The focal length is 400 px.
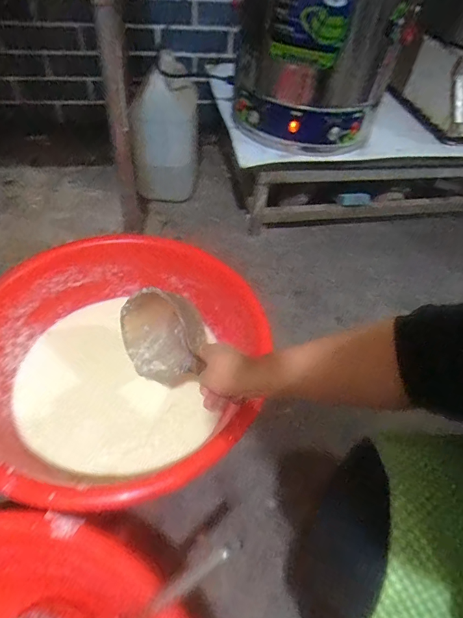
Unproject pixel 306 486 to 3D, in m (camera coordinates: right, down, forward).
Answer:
(0.131, 0.311, 0.695)

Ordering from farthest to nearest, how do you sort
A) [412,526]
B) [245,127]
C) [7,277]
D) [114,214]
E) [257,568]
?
[114,214], [245,127], [7,277], [257,568], [412,526]

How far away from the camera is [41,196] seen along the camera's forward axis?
1.142m

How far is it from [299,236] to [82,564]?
3.033 ft

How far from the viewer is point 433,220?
131.1 centimetres

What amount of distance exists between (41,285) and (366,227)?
0.934 metres

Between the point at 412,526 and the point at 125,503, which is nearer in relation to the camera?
the point at 412,526

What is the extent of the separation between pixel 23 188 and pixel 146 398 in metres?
0.796

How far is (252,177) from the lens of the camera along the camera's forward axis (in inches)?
39.32

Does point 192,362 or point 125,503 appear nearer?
point 125,503

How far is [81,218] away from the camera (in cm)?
109.8

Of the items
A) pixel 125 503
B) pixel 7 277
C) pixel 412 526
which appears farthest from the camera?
pixel 7 277

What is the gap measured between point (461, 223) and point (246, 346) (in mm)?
1020

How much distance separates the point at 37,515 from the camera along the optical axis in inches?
19.33

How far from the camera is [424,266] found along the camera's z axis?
128.4 centimetres

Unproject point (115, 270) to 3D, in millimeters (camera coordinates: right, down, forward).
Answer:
(-246, -82, 840)

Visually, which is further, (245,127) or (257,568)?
(245,127)

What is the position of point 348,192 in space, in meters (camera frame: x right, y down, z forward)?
(0.324, -0.324, 1.103)

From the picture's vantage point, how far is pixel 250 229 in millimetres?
1116

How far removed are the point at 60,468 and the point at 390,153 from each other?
39.92 inches

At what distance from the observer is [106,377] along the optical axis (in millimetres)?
776

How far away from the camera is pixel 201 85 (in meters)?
1.175

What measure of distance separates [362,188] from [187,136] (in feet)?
1.668
